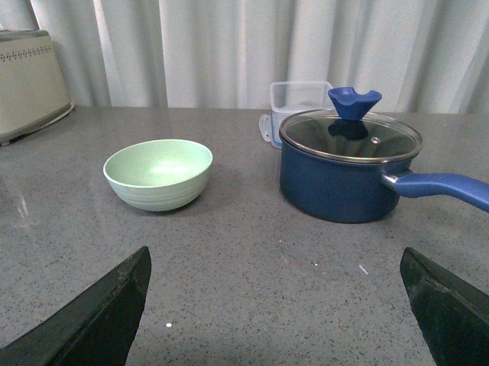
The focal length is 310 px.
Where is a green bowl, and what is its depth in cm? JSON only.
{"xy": [158, 172], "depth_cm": 44.0}
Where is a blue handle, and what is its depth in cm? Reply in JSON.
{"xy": [443, 187], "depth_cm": 27.0}
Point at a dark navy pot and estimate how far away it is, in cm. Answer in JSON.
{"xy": [348, 170], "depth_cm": 32.2}
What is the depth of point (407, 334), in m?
0.242
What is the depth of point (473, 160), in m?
0.522
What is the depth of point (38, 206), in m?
0.398
